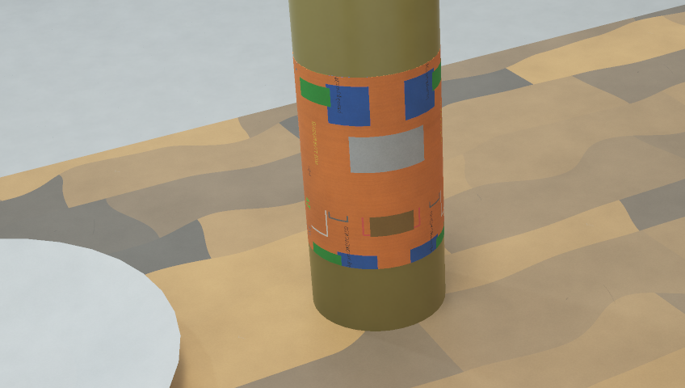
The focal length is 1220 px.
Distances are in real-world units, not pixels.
How far do you reckon the spot at pixel (70, 380) is from the spot at pixel (265, 120)? -> roughly 12.9 inches
I'd like the distance from the camera to the spot at pixel (70, 380). -> roughly 24.9 inches
Of the spot at pixel (215, 25) and the spot at pixel (119, 142), which has the smaller depth? -> the spot at pixel (119, 142)
Can you tell if the spot at pixel (295, 185) is more than 20 inches away from the camera? -> yes
I wonder if the spot at pixel (458, 352) is further away from the camera than the spot at pixel (265, 120). -> no
What's the depth of the spot at pixel (126, 299) in this frame? -> roughly 26.6 inches
how far is it the spot at pixel (119, 142) to the spot at pixel (126, 299) -> roughly 67.0 inches
